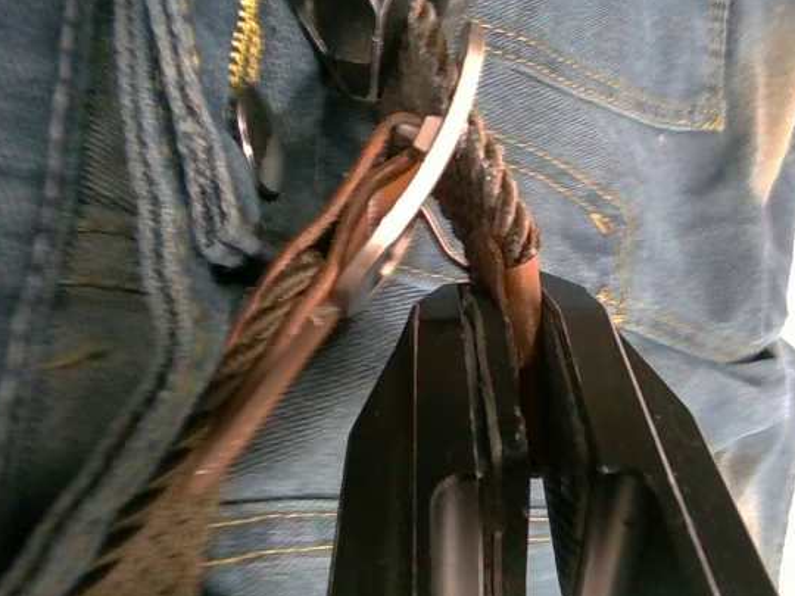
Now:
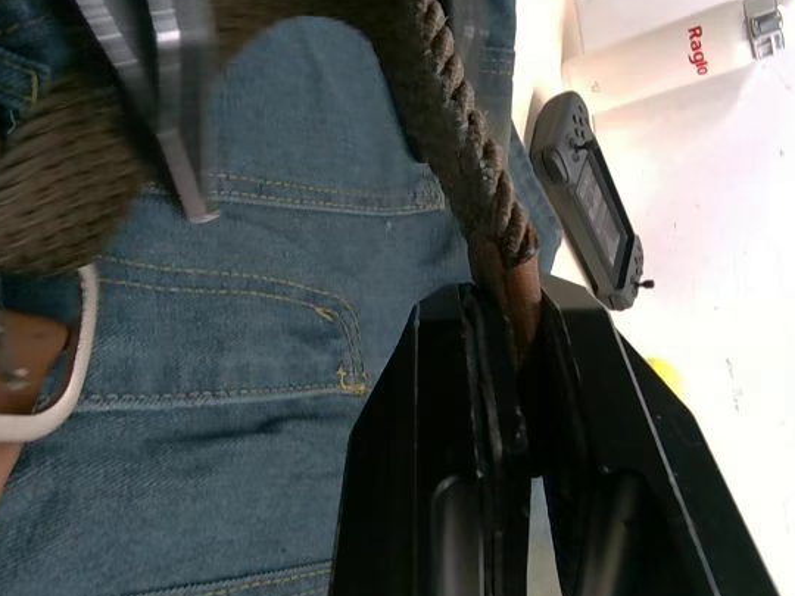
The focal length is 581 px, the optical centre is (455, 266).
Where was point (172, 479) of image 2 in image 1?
hidden
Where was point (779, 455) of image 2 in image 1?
out of view
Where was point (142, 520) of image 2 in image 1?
hidden
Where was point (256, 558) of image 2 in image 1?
hidden
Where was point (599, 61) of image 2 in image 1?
out of view
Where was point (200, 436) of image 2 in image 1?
hidden
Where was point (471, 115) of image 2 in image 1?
moved
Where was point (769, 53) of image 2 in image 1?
out of view
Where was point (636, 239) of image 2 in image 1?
out of view
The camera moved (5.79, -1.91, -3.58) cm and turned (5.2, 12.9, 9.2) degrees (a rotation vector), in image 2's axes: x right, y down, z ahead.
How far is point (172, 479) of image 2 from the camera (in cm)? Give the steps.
Match in image 1: hidden, so can't triangulate
Depth by eye: about 19.0 cm
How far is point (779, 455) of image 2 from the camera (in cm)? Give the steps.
Match in image 1: out of view, so can't triangulate
Depth by eye: about 55.7 cm
